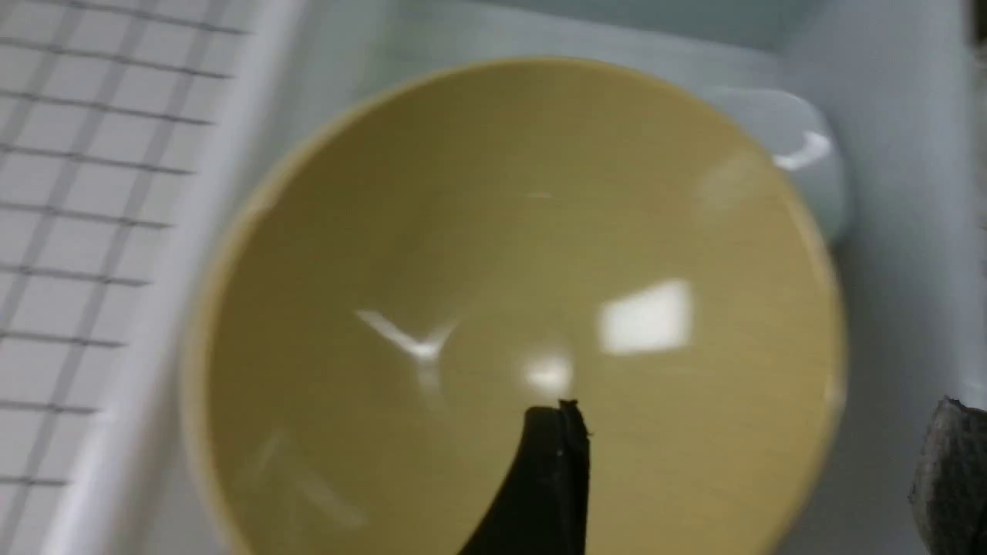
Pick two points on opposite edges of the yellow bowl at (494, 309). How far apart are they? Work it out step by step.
Actual size ≈ 22.4 cm
Opposite edges: (208, 307), (839, 307)
Size in the image = 839 − 208 = 631 px
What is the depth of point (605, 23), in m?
0.56
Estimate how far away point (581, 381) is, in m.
0.33
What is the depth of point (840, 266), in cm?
41.4
